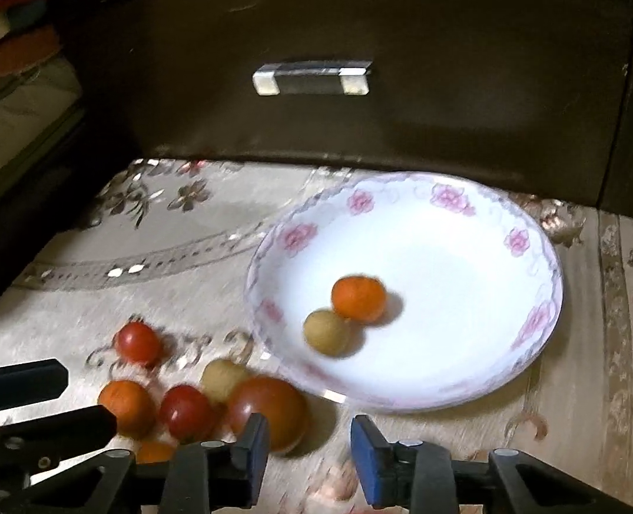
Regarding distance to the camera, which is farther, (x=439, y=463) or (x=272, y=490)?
(x=272, y=490)

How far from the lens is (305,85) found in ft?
1.003

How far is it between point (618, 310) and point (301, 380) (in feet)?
0.660

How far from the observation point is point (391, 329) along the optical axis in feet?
0.790

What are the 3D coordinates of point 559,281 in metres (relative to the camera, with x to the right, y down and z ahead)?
(0.129, 0.009, 0.207)

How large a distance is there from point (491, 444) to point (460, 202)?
0.162 meters

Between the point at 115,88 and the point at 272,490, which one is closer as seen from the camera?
the point at 272,490

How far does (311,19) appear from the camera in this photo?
28.2 centimetres

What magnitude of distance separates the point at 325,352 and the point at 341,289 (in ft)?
0.117

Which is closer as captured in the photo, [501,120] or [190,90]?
[501,120]

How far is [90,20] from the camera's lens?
33.7 centimetres

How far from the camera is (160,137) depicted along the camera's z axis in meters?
0.421

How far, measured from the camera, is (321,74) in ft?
0.966

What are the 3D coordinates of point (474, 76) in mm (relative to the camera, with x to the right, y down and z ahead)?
(106, -127, 267)

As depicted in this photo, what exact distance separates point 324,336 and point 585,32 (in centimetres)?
24.9

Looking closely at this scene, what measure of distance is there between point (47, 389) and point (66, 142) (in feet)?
1.163

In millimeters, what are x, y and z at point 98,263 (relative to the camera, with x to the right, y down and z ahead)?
(-188, 1, 345)

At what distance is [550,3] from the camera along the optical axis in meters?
0.208

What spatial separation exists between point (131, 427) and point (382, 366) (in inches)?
5.56

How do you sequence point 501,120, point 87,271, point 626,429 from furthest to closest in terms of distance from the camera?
point 87,271 > point 501,120 > point 626,429

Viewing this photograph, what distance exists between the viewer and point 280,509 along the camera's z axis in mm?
181

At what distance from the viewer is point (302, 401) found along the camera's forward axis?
7.72 inches

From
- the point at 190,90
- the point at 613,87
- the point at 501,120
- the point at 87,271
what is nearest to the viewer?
the point at 613,87
